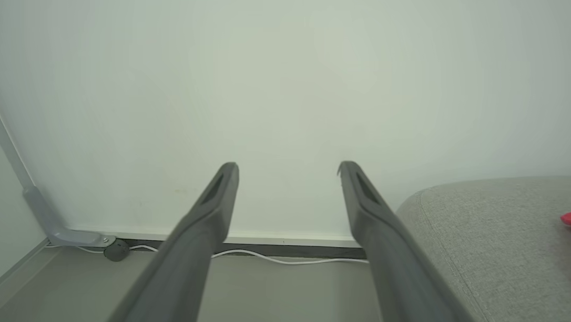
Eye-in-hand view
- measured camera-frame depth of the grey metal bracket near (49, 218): 0.63m
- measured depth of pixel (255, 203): 0.58m
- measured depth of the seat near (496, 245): 0.25m
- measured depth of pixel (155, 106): 0.50m
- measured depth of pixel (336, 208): 0.57m
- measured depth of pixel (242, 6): 0.39m
